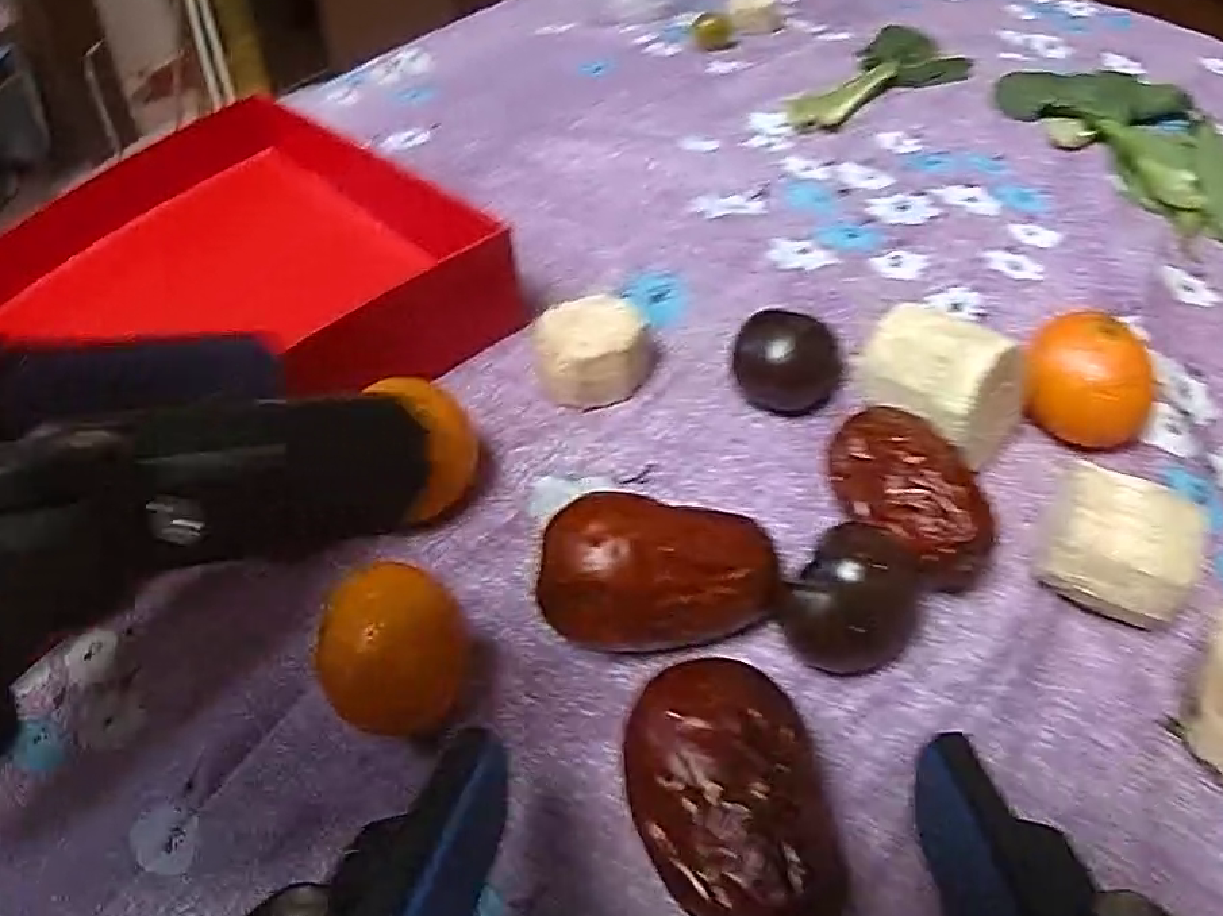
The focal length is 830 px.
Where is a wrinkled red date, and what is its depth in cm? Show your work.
Location: (730, 803)
Edges: (638, 834), (825, 785)
Size in pixels = sqrt((825 - 638)**2 + (834 - 785)**2) = 193 px
Actual size ~ 3.0 cm
Distance = focal length * actual size / size in pixels = 830 * 3.0 / 193 = 12.9 cm
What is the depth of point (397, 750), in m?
0.15
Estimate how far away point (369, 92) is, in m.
0.40
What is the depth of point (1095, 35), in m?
0.45
